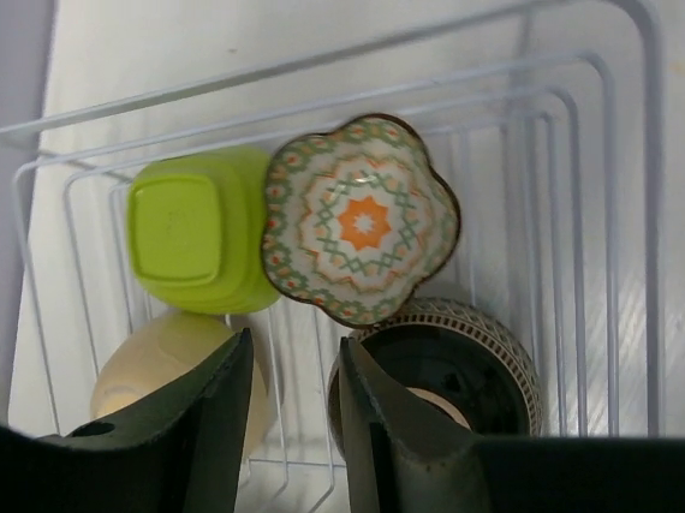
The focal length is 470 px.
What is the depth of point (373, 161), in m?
0.22
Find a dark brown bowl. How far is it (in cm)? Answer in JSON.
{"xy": [448, 373], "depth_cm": 20.7}
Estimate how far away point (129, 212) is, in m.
0.26
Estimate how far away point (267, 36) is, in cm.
28.6
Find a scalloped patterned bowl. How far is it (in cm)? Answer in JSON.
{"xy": [359, 220], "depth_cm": 22.3}
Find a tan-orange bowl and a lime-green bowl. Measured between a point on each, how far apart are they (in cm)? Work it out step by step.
Tan-orange bowl: at (161, 367), depth ~ 26.1 cm
Lime-green bowl: at (194, 228), depth ~ 24.7 cm
Offset in the image plane ~ 7.8 cm
Depth offset = 26.1 - 24.7 = 1.4 cm
Distance = sqrt(offset in the image plane**2 + depth offset**2) = sqrt(7.8**2 + 1.4**2) = 7.9 cm
